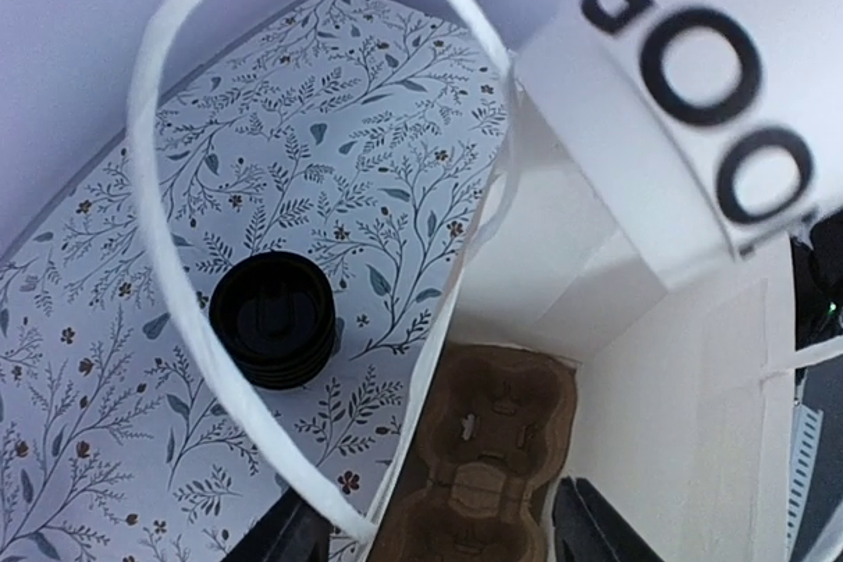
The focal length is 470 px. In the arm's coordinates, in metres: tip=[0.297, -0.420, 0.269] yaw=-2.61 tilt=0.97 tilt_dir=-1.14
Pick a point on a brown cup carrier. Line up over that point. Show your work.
Brown cup carrier: at (487, 477)
Going straight down, the gripper lands at: (395, 504)
Offset right in the picture ≈ 0.060 m
Offset up in the picture ≈ 0.018 m
Picture right, in the arm's axes = (cos(yaw), sin(yaw)) = (cos(-2.61), sin(-2.61)) = (-0.862, -0.507)
Picture up, in the arm's axes = (-sin(yaw), cos(yaw)) = (0.507, -0.862)
Move = offset right × picture right + offset up × picture up = 0.060 × (-0.862, -0.507) + 0.018 × (0.507, -0.862) = (-0.043, -0.046) m
Goal = tip + move = (0.297, -0.420) + (-0.043, -0.046) = (0.254, -0.466) m
Distance to move = √((-0.043)² + (-0.046)²) = 0.063 m
Already lined up (within 0.02 m)? 0.063 ≥ 0.02, so no
